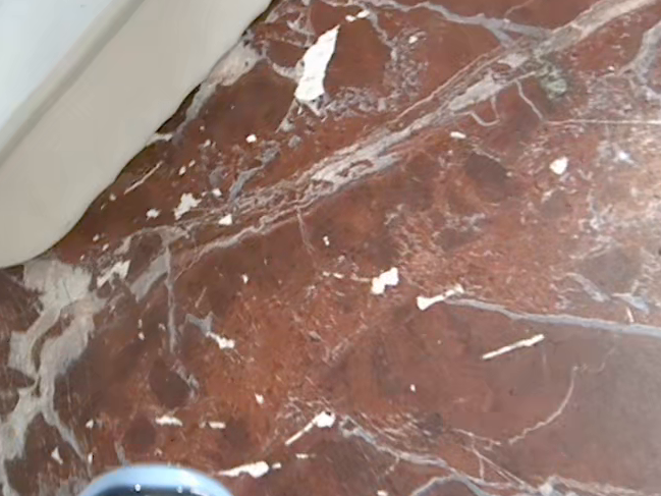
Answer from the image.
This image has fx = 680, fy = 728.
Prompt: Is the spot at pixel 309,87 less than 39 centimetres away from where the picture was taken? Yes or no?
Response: yes

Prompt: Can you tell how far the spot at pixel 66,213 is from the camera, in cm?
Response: 20.6 centimetres

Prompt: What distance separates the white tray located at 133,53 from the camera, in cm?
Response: 18.4 centimetres

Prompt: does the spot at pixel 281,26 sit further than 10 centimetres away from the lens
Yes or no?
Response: yes

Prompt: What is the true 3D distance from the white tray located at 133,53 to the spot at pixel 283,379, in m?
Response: 0.096 metres

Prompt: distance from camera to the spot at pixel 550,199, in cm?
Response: 20.9 centimetres

